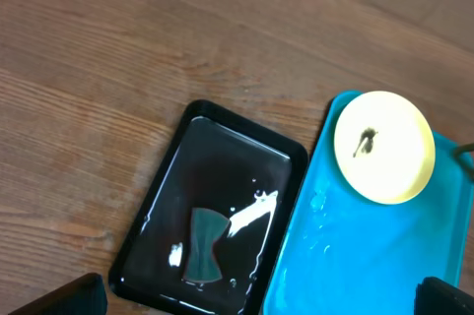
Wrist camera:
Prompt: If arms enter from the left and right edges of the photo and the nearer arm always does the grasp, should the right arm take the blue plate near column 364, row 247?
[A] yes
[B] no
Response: A

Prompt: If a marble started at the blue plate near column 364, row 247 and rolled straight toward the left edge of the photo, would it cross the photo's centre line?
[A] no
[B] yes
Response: B

